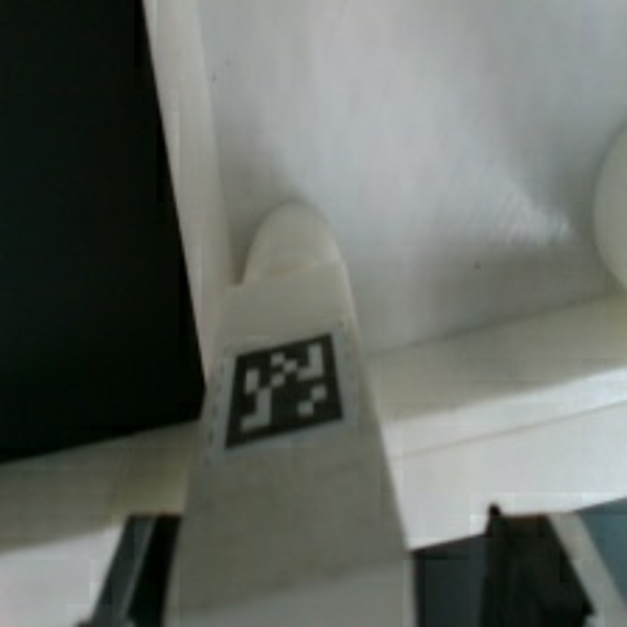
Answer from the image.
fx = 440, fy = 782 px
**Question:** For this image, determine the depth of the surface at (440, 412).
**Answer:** From the viewpoint of this photo, the surface at (440, 412) is 0.135 m away.

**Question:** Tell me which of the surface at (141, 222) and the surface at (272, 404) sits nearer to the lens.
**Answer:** Of the surface at (141, 222) and the surface at (272, 404), the shallower in depth is the surface at (272, 404).

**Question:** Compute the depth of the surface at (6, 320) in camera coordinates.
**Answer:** Along the camera's viewing axis, the surface at (6, 320) is 0.153 m out.

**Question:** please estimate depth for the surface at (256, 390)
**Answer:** The scene depth at the surface at (256, 390) is 0.084 m.

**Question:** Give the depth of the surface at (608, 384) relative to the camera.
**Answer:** In camera coordinates, the surface at (608, 384) has a depth of 0.133 m.

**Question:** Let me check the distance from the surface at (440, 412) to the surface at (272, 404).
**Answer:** Between the surface at (440, 412) and the surface at (272, 404), the distance is 0.071 m.

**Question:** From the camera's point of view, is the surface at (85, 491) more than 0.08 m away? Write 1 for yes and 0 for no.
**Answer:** 1

